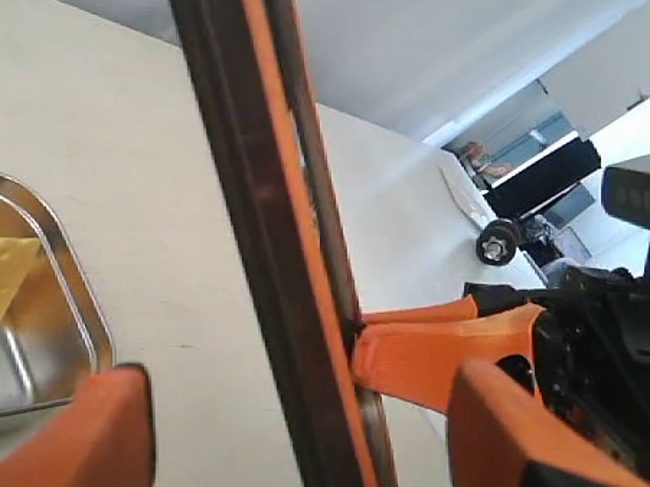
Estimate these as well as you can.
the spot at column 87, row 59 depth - 0.727 m
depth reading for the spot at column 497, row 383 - 0.107 m
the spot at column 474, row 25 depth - 1.538 m
